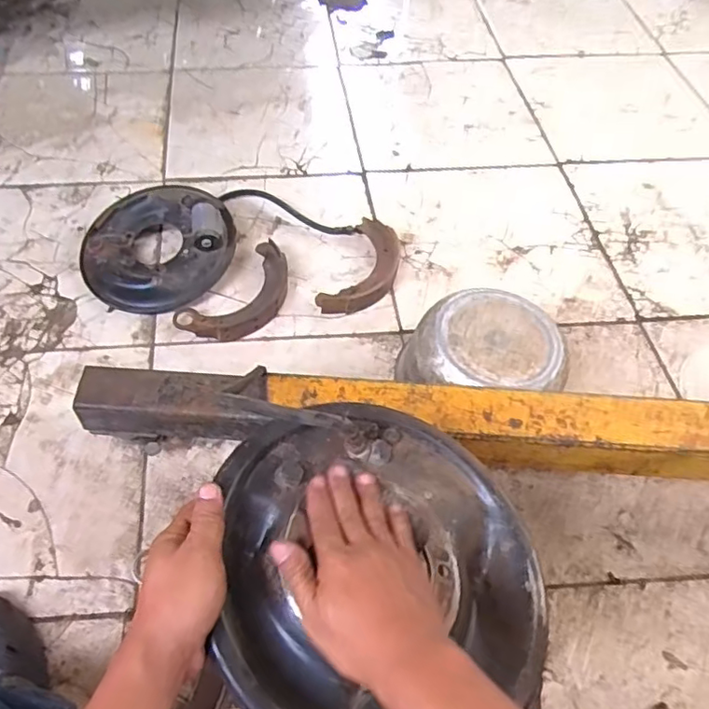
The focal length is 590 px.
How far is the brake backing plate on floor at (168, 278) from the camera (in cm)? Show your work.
Opposite edges: (80, 249), (234, 249)
True span across the view ≈ 26.7 cm
Span in pixels = 234 − 80 = 154 px
Depth = focal length × true span ÷ span in pixels = 590 × 26.7 ÷ 154 = 102.3 cm
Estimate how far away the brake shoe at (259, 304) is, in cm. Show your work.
Opposite edges: (177, 328), (277, 246)
True span across the view ≈ 21.7 cm
Span in pixels = √((277 − 177)² + (328 − 246)²) = 129 px
Depth = focal length × true span ÷ span in pixels = 590 × 21.7 ÷ 129 = 99.2 cm
